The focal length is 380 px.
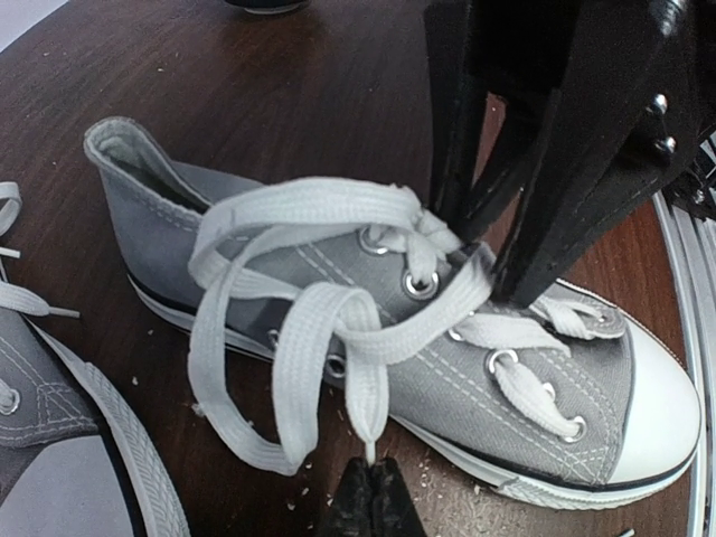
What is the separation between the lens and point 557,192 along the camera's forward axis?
0.07 m

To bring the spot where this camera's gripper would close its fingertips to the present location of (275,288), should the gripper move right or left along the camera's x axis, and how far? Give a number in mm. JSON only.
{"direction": "left", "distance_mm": 24}

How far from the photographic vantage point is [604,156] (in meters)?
0.06

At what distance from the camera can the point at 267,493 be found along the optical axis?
0.12 m

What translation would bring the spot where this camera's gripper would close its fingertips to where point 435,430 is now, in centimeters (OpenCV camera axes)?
(1.8, -1.0, 0.8)

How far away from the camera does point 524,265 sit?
85 millimetres

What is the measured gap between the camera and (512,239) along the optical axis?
87mm

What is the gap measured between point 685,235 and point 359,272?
272mm

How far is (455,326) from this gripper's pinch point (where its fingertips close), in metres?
0.05

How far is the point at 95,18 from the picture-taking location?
277mm

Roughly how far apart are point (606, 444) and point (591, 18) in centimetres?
11.6

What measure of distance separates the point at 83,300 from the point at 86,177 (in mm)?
83

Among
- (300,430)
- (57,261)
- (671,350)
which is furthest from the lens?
(671,350)

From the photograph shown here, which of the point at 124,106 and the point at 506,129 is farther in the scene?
the point at 124,106

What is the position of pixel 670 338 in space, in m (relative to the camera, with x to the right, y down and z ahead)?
(0.178, 0.034, 0.170)

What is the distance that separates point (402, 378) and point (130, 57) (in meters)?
0.33

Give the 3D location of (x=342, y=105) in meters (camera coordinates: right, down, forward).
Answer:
(-0.016, -0.109, 0.219)

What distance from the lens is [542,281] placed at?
0.09m

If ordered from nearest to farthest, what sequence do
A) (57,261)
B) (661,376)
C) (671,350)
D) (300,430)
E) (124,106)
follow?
(300,430), (661,376), (57,261), (671,350), (124,106)

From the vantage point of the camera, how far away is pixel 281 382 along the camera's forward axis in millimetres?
78

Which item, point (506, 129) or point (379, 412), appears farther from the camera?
point (506, 129)

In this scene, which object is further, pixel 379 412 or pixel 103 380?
pixel 103 380

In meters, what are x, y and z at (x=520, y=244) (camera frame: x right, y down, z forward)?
(0.036, -0.008, 0.084)

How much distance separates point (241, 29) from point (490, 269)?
11.92 inches

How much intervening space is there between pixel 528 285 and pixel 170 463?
0.445 feet

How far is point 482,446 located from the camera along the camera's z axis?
99 mm

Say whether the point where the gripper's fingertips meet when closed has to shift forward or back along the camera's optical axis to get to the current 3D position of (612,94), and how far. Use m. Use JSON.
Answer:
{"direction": "back", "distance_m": 0.038}
